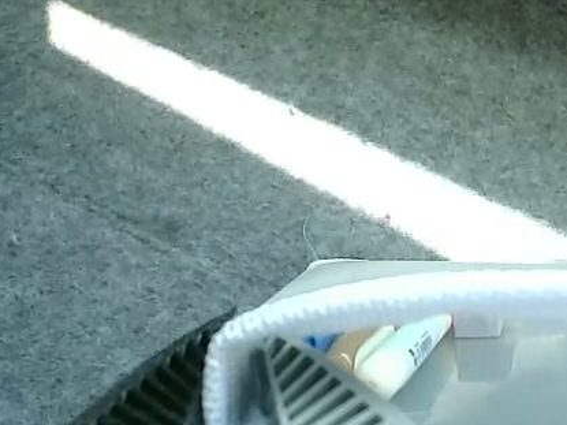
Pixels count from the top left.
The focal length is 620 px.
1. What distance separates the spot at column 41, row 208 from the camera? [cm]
29.8
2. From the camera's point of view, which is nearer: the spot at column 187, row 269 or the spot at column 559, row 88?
spot at column 187, row 269
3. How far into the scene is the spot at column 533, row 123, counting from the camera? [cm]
34.2
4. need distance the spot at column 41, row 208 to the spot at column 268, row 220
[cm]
11.1
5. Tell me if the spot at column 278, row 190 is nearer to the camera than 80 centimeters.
yes
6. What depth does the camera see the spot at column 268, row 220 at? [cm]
30.8
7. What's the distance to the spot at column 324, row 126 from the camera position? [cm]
32.8
